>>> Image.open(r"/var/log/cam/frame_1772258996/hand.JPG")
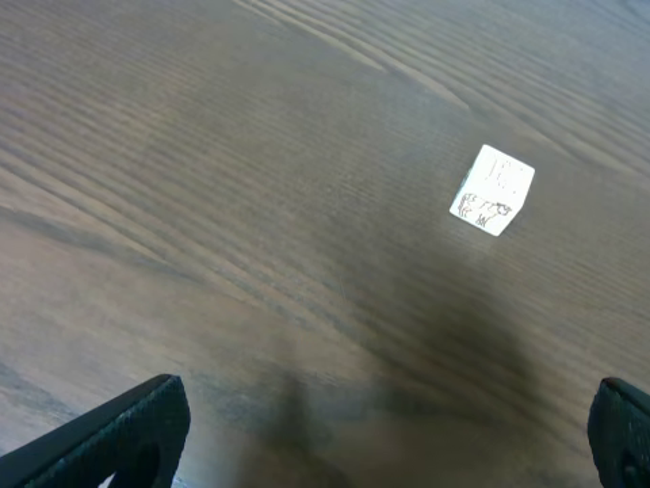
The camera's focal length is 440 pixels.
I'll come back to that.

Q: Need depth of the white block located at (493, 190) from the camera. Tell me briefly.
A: Around 217 millimeters.
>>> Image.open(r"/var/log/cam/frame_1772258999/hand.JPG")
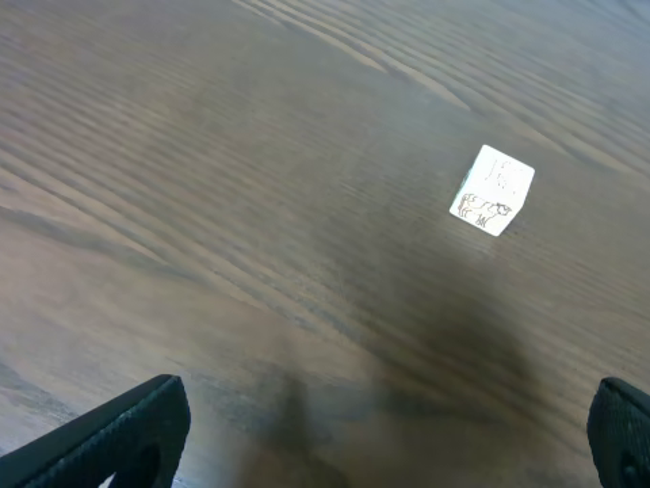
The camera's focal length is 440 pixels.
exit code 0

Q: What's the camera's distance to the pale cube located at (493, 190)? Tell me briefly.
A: 217 millimeters, roughly.
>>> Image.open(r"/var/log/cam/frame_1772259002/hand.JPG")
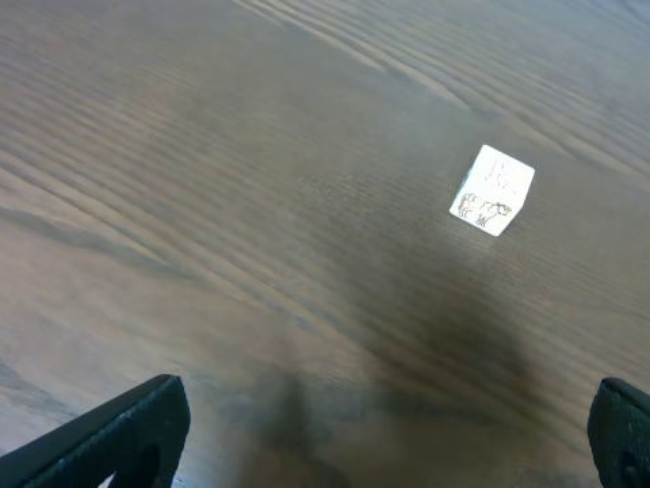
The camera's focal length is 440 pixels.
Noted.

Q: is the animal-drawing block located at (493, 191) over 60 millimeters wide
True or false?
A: False.
